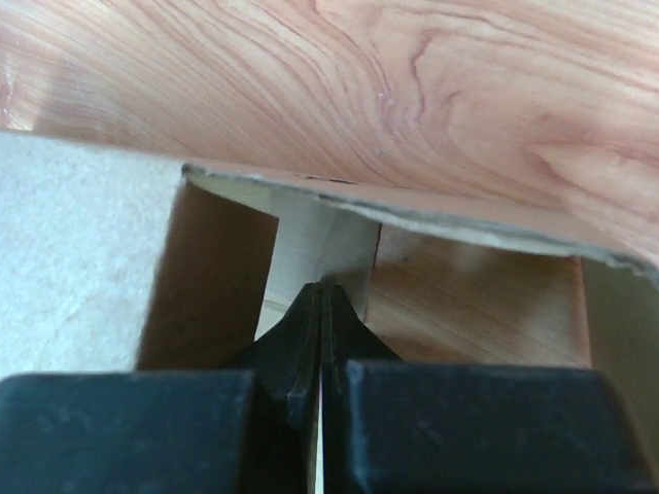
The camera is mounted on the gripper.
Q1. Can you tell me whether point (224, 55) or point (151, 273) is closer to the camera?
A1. Point (151, 273), it seems.

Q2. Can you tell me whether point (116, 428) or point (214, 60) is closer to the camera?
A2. Point (116, 428), it seems.

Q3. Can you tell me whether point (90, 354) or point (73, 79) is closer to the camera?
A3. Point (90, 354), it seems.

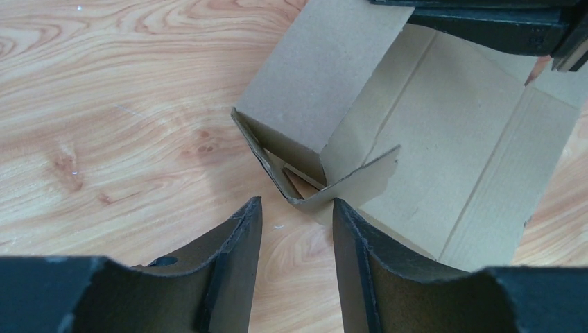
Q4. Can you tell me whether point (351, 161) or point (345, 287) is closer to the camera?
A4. Point (345, 287), it seems.

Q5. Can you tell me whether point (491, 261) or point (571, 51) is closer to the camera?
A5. Point (571, 51), it seems.

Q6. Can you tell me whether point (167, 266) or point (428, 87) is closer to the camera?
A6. Point (167, 266), it seems.

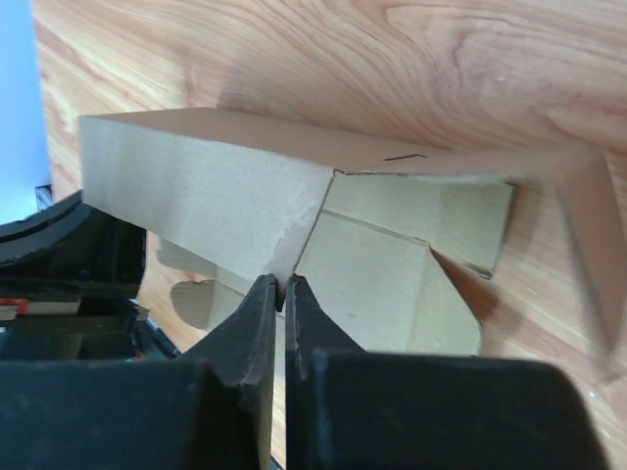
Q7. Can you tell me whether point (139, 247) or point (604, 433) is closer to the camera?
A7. Point (604, 433), it seems.

